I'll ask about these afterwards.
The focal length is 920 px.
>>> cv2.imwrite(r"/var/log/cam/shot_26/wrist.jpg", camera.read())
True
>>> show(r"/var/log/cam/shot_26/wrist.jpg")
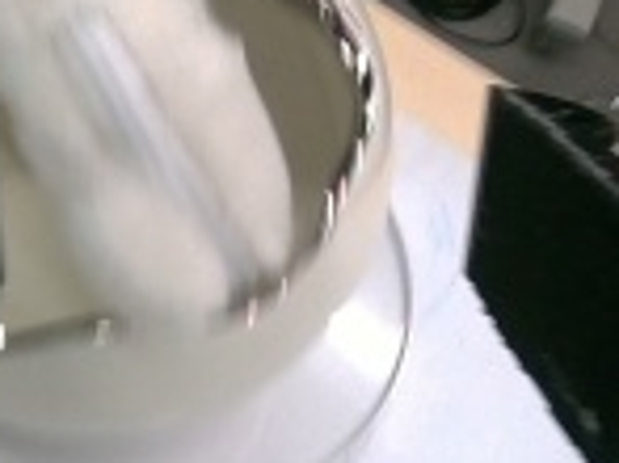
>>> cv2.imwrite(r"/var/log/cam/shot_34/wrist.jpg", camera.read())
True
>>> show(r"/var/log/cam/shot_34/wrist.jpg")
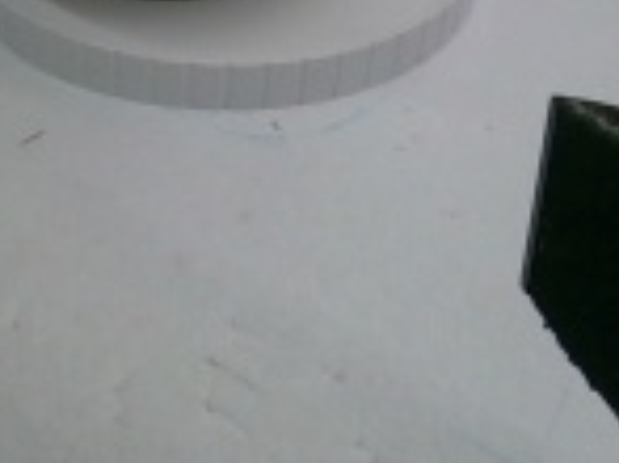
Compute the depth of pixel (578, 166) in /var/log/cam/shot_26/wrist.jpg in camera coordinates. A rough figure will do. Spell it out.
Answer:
Ten centimetres.
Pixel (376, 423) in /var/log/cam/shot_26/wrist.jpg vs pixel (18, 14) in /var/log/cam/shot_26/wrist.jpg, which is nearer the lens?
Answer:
Pixel (18, 14) in /var/log/cam/shot_26/wrist.jpg.
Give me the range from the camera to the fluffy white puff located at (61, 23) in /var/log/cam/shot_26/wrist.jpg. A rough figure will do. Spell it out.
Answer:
Thirteen centimetres.
